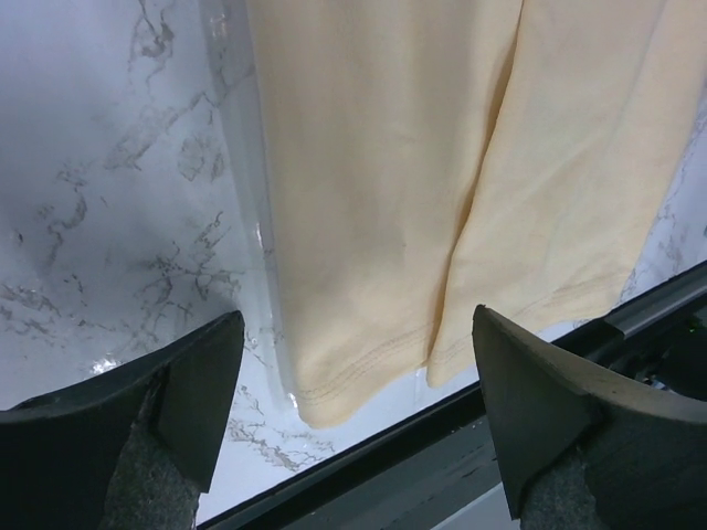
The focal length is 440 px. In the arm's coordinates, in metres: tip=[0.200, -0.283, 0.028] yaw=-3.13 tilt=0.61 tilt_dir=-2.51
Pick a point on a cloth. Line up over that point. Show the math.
Cloth: pixel (472, 151)
Where the gripper would land: (326, 289)
Error right in the picture ≈ 0.064 m
Error up in the picture ≈ 0.044 m
Picture right, in the arm's axes = (cos(yaw), sin(yaw)) = (cos(-3.13), sin(-3.13)) = (-1.000, -0.012)
Picture up, in the arm's axes = (-sin(yaw), cos(yaw)) = (0.012, -1.000)
Move = error right × picture right + error up × picture up = 0.064 × (-1.000, -0.012) + 0.044 × (0.012, -1.000) = (-0.063, -0.045) m
New position = tip + move = (0.200, -0.283) + (-0.063, -0.045) = (0.137, -0.328) m
Distance to move = √((-0.063)² + (-0.045)²) = 0.077 m
Lined up before the move (within 0.02 m)? 0.077 ≥ 0.02, so no
